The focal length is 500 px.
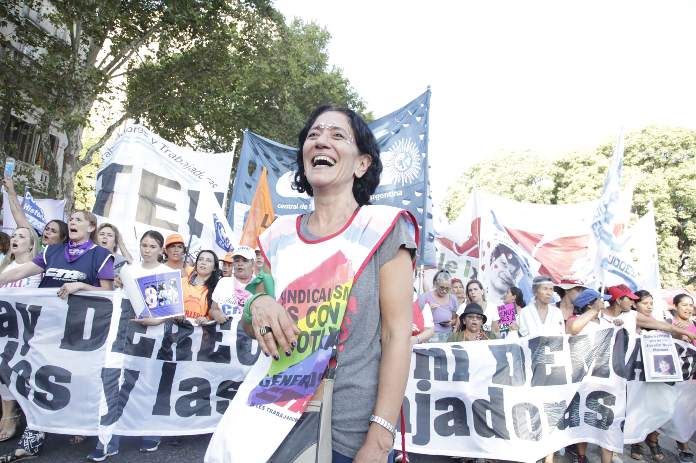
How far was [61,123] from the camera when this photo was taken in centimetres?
1487

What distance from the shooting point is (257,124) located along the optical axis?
20359 millimetres

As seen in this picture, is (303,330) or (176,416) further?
(176,416)

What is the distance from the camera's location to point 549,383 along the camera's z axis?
466cm

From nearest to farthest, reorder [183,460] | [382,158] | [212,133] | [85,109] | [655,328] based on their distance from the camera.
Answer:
[183,460], [655,328], [382,158], [85,109], [212,133]

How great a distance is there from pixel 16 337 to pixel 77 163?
1059 centimetres

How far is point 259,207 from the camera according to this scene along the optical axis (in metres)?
8.71

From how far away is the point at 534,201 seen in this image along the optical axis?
30469 mm

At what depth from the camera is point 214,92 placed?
724 inches

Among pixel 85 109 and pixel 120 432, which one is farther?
pixel 85 109

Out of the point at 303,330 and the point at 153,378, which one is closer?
the point at 303,330

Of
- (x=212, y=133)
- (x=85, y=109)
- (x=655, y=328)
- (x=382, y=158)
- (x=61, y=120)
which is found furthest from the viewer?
(x=212, y=133)

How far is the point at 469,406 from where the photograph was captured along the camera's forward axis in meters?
4.57

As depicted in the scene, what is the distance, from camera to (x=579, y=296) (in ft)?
17.4

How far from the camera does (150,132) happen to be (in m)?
8.27

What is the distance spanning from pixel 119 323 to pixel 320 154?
3511mm

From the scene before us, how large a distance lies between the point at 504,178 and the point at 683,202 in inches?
428

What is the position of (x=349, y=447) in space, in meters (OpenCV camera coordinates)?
(0.01, 0.60, 1.39)

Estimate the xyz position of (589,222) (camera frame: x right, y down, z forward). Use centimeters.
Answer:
(537, -19, 1115)

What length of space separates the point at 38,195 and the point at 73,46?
8.59 meters

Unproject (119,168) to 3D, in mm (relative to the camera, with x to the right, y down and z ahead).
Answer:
(-3603, -996, 7930)

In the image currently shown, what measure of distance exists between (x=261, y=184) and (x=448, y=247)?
4779 mm

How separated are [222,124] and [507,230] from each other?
41.7 feet
